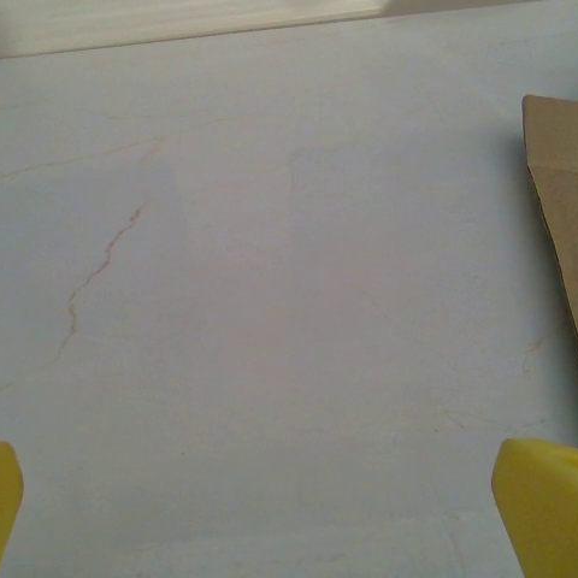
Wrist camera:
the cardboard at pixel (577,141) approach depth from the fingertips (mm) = 175
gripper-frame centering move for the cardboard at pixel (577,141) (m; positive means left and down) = [-0.162, -0.037]
